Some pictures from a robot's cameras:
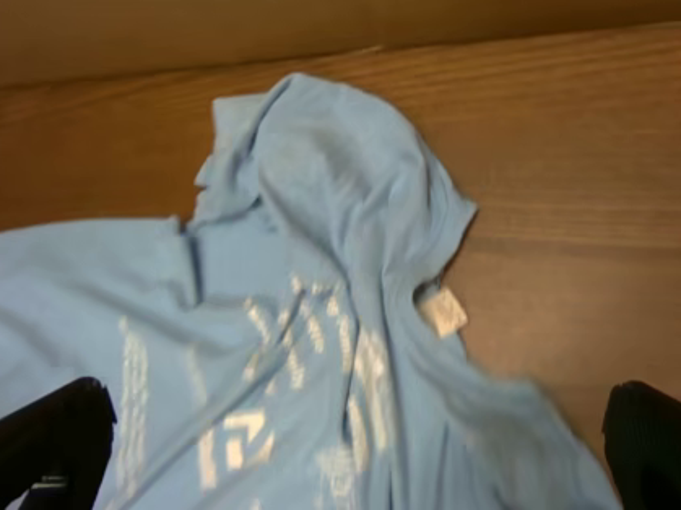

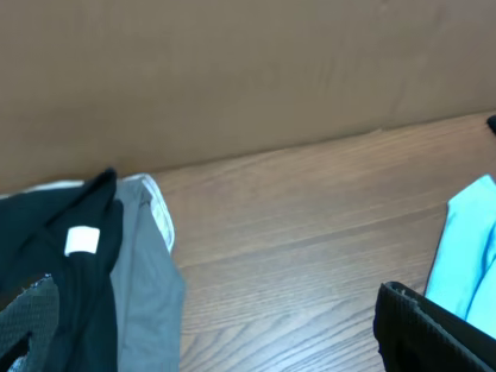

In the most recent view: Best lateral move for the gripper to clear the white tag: right.
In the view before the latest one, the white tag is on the right.
